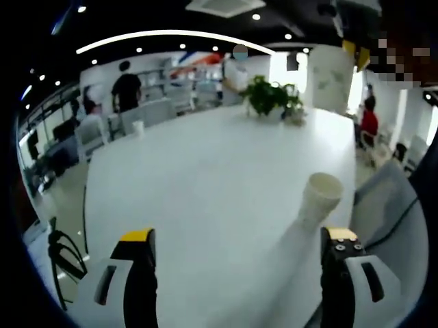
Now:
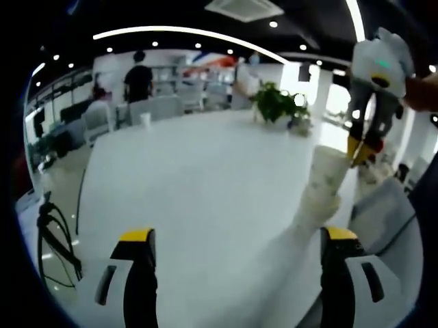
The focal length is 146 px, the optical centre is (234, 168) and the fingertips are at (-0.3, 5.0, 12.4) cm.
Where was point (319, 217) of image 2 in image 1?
[324, 209]
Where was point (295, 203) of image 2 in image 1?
[298, 199]
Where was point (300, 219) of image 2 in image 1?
[306, 213]
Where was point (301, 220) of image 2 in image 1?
[307, 213]
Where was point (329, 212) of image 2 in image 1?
[332, 202]
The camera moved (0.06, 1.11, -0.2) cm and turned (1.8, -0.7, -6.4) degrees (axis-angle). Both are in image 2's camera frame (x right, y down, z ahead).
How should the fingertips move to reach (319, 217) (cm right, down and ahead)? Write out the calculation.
Same point in image 1: (324, 209)
Lens distortion: too large to triangulate
Estimated depth: about 20.3 cm
Right of the camera: about 14.1 cm
Down from the camera: about 8.2 cm
From the fingertips = (right, down, depth) - fingertips = (14.1, 8.2, 20.3) - (-0.3, 5.0, 12.4) = (14.4, 3.2, 7.9) cm
Would the fingertips close on that exact spot? no
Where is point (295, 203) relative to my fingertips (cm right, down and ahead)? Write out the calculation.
Same point in image 1: (298, 199)
Lens distortion: small
Corrected for the turn = (298, 199) rotated by (-1.8, 0.7, 6.4) degrees = (296, 211)
Shift in y = 211 - 203 = 8 px, too small to triangulate
Estimated depth: about 33.9 cm
Right of the camera: about 15.6 cm
Down from the camera: about 9.1 cm
From the fingertips = (right, down, depth) - fingertips = (15.6, 9.1, 33.9) - (-0.3, 5.0, 12.4) = (15.9, 4.1, 21.5) cm
Would the fingertips close on that exact spot? no
